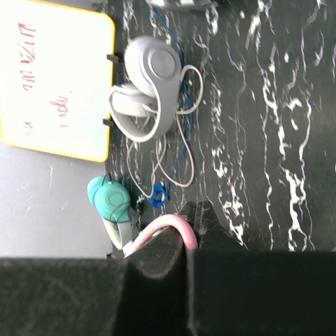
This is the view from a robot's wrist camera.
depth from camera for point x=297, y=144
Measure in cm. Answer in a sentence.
Point x=297, y=144 has a depth from the camera of 29 centimeters.
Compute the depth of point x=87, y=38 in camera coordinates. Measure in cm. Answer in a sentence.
Seen from the camera, point x=87, y=38 lies at a depth of 69 centimeters.
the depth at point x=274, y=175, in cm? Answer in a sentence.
Point x=274, y=175 is at a depth of 32 centimeters.
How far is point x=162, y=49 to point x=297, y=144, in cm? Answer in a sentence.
Point x=162, y=49 and point x=297, y=144 sit about 26 centimeters from each other.
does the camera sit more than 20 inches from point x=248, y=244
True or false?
False.
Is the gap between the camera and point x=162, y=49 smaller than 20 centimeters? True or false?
False.
